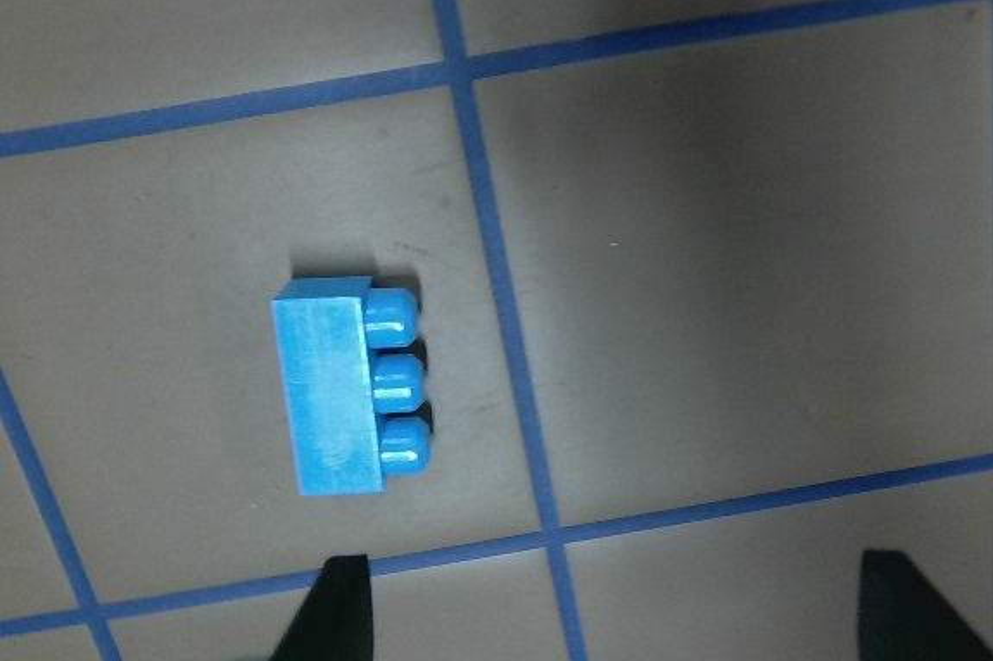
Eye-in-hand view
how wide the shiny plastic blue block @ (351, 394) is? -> 0.058 meters.
